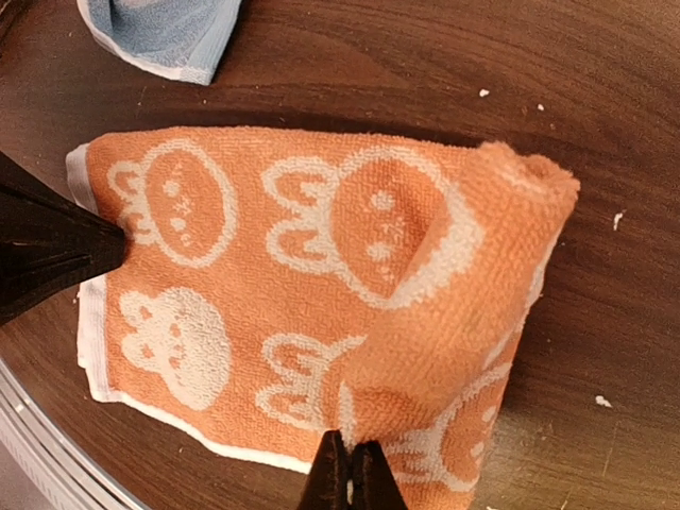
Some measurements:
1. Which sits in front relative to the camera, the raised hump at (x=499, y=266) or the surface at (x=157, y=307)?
the raised hump at (x=499, y=266)
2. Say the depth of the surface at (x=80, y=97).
17.2 cm
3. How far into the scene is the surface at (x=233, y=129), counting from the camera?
11.6 cm
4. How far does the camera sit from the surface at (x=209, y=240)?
12.8 cm
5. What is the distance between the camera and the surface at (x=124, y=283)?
14.2 cm
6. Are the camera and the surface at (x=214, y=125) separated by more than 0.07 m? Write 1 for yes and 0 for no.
1
